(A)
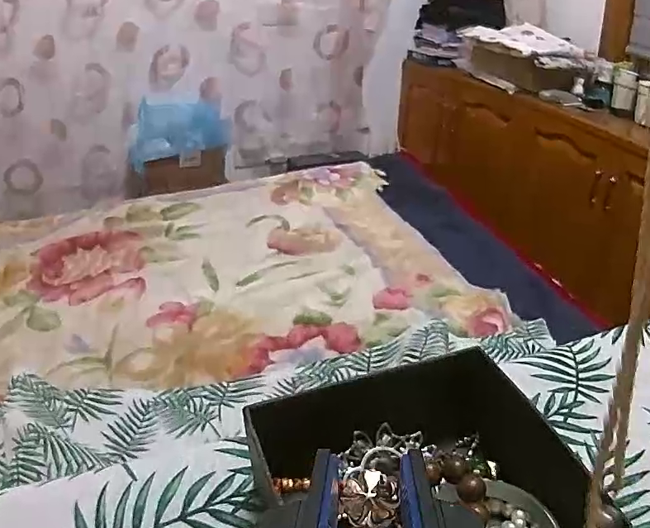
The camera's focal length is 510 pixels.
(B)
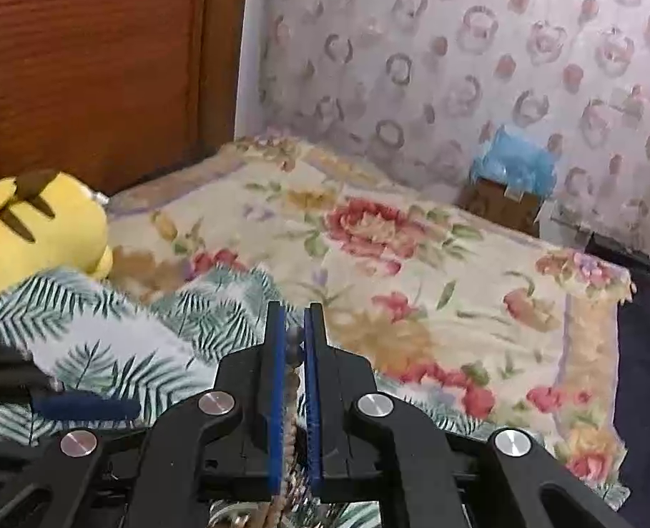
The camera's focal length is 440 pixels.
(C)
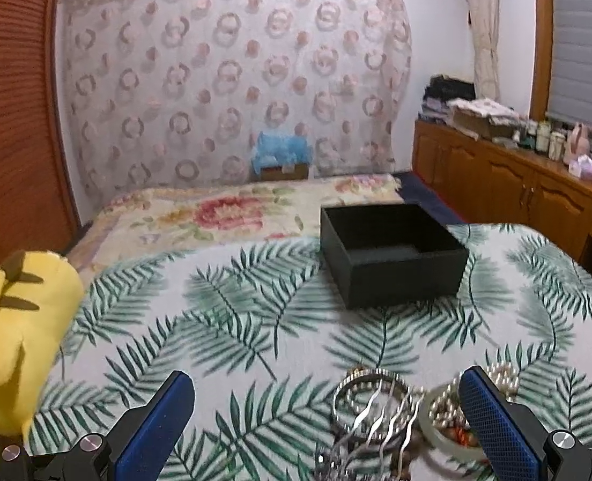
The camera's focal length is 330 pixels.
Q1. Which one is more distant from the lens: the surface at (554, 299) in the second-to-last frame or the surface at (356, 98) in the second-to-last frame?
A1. The surface at (356, 98) in the second-to-last frame

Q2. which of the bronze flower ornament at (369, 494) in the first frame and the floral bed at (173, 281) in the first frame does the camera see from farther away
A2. The floral bed

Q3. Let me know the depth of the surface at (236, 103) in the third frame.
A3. 1984 millimetres

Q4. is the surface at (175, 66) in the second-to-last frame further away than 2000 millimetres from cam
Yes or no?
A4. No

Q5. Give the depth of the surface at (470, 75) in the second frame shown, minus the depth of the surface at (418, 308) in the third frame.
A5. 1449 millimetres

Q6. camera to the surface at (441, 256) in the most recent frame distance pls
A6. 292 millimetres

